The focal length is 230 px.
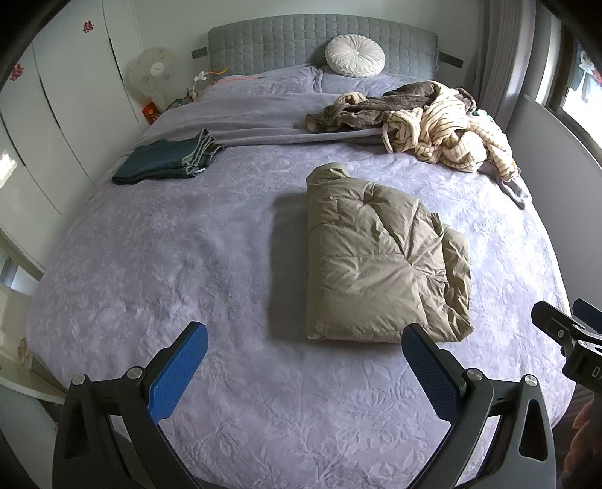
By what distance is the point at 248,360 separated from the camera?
36.0 cm

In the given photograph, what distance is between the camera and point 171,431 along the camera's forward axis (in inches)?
10.70

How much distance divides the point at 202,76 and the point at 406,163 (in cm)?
142.6

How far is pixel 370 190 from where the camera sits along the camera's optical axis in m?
0.410

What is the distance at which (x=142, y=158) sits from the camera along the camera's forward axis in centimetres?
67.4

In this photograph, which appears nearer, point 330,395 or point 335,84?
point 330,395

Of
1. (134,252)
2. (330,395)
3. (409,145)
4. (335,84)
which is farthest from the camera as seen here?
(335,84)

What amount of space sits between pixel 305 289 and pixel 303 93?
94.6 cm

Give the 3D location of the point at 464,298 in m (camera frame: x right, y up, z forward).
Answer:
(0.271, -0.065, 0.310)

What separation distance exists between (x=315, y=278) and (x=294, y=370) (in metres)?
0.156

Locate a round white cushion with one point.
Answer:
[356, 55]

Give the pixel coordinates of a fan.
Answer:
(152,75)

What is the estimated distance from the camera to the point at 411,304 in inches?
11.49

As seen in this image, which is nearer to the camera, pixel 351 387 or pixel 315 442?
pixel 315 442

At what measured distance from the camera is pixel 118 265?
18.41 inches

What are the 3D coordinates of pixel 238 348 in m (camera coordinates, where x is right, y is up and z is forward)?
(-0.108, -0.157, 0.372)

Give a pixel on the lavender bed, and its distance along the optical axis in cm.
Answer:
(188,263), 46.2 cm

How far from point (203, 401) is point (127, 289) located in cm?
32.0

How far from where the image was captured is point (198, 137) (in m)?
0.670

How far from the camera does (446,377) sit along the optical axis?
0.065 meters

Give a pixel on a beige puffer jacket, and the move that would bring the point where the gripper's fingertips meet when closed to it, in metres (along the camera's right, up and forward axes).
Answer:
[380,260], offset (0.124, 0.032, 0.213)
